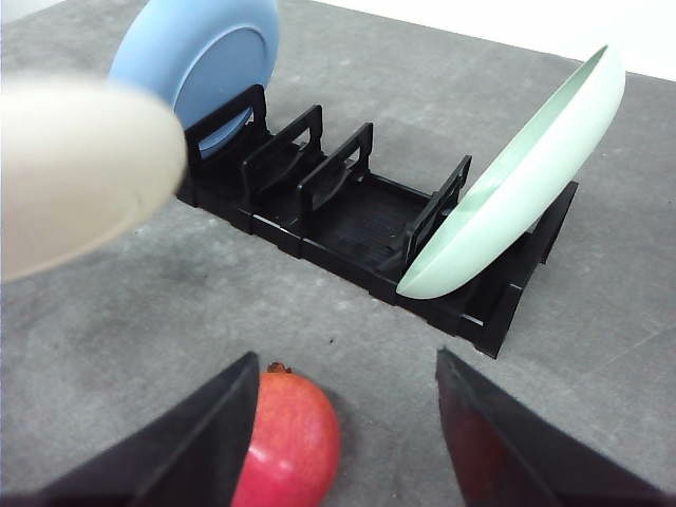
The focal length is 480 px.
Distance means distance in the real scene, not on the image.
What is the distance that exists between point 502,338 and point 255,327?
18.0 centimetres

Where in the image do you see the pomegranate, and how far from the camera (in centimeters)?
(286,437), 23.8 centimeters

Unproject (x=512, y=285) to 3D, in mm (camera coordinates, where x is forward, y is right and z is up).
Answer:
(288, 100, -20)

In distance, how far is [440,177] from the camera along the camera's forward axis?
48.1 centimetres

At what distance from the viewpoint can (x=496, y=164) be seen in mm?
390

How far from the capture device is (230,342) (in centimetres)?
35.5

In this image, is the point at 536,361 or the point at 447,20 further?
the point at 447,20

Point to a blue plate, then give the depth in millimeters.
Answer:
(202,54), 357 millimeters

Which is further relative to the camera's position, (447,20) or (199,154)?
(447,20)

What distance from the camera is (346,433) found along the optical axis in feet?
1.013

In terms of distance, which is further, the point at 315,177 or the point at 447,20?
the point at 447,20

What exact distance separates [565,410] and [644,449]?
49 millimetres

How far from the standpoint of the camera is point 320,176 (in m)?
0.372

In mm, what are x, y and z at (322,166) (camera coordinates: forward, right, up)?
(369, -19, 67)

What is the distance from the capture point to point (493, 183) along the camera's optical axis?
381 millimetres

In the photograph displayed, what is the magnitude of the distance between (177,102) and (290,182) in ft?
0.403

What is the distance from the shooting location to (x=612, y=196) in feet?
1.490

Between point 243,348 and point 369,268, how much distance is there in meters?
0.112

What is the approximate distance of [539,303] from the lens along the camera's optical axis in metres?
0.373
